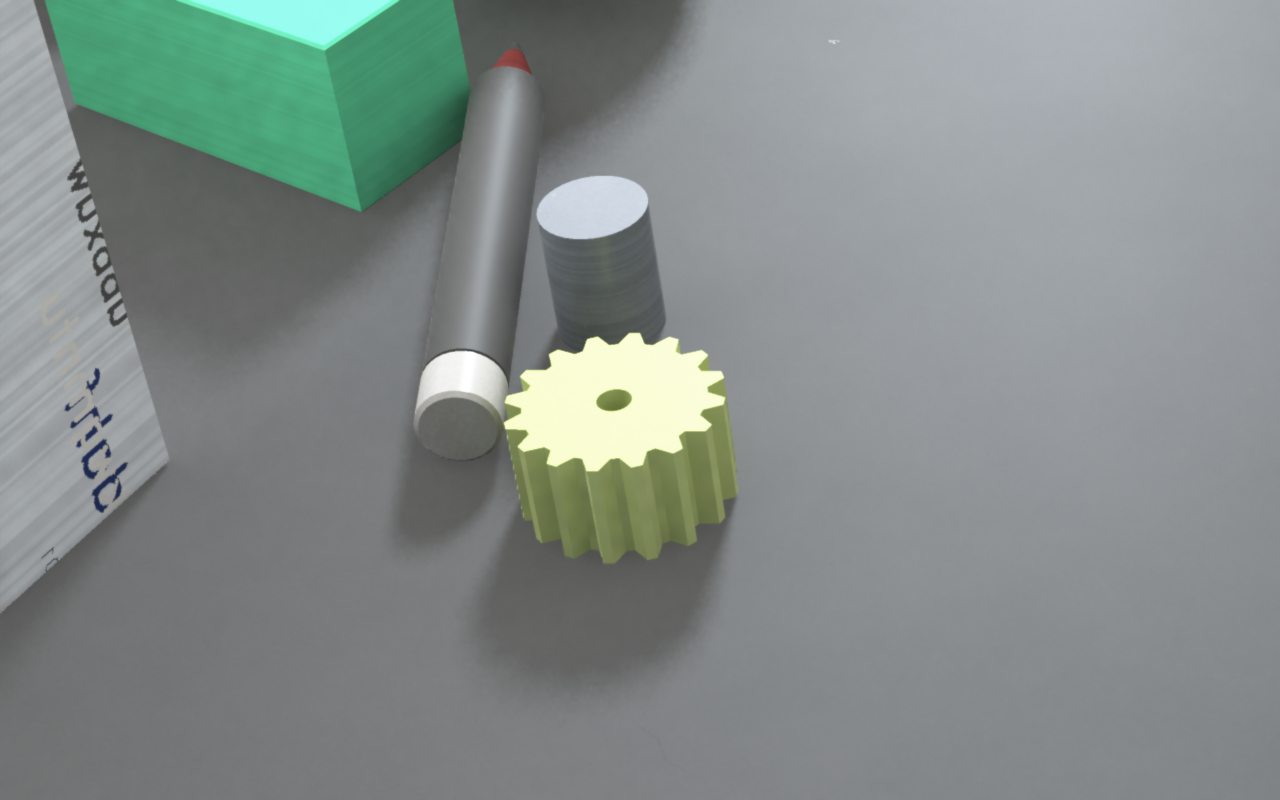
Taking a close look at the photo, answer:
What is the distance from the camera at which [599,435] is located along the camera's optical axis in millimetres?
538

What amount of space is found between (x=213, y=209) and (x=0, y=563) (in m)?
0.136

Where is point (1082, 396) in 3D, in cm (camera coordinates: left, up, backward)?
(-8.7, 0.1, -56.4)

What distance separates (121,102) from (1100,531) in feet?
0.923

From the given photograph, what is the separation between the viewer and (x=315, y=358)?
60.9cm

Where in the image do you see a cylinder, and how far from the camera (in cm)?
(601, 261), 58.2 cm

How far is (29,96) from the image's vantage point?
1.728 feet

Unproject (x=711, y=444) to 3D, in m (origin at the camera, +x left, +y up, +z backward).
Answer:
(-0.013, -0.008, -0.538)

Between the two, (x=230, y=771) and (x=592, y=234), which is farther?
(x=592, y=234)

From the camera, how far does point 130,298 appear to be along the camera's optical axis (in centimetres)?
63.7

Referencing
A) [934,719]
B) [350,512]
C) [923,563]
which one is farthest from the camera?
[350,512]

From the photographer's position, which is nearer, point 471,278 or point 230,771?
point 230,771

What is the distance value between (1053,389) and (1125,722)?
9.5 centimetres

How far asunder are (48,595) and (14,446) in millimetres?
32

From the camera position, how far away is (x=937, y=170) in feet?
2.081

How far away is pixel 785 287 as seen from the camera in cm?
60.7

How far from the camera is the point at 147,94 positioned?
0.683 metres

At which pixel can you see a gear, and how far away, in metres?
[622,447], 0.534 metres

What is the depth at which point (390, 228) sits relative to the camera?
64.5 cm
